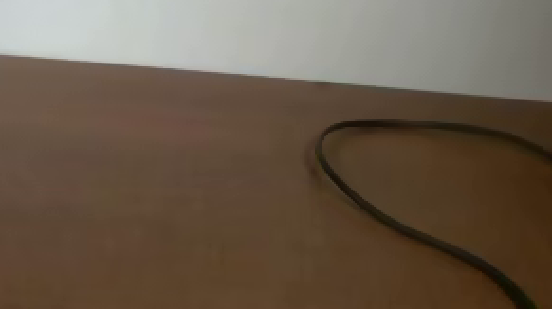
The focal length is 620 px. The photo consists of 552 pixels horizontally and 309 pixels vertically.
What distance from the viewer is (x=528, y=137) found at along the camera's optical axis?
59.3 centimetres

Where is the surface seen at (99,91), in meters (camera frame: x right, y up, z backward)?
(-0.167, 0.059, -0.564)

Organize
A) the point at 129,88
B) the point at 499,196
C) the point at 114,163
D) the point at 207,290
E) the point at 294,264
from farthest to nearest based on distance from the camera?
the point at 129,88 > the point at 499,196 > the point at 114,163 > the point at 294,264 > the point at 207,290

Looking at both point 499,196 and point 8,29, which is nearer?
point 499,196

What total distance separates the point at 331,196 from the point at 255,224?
0.235ft

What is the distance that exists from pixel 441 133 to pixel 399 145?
5.3cm

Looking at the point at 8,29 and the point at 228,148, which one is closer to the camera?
the point at 228,148

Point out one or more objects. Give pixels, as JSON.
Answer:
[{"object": "long cable", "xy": [450, 247]}]

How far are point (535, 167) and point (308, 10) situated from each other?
0.815 feet

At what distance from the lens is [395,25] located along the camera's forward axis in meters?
0.62

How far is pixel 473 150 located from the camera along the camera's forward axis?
0.56m

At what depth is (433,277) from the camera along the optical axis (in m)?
0.40

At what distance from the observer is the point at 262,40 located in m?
0.62

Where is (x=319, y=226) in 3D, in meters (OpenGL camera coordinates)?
(0.028, -0.049, -0.431)

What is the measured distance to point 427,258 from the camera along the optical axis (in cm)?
41.7

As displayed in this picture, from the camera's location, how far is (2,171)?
1.422ft

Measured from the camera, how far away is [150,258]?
377mm

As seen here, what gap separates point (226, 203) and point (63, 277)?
0.13m
